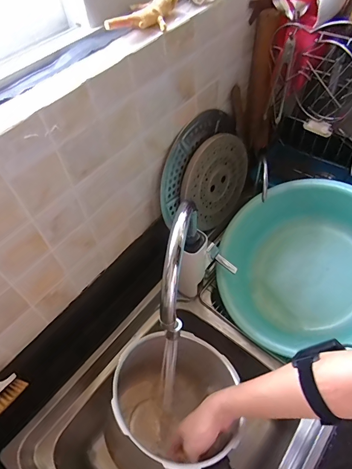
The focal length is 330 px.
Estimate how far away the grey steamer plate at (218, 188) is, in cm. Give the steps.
Opposite edges: (236, 135), (198, 228)
Real size ≈ 23.4 cm
Size in the image = √((236 − 198)² + (228 − 135)²) = 100 px
Depth = focal length × real size / size in the image = 330 × 23.4 / 100 = 77.2 cm
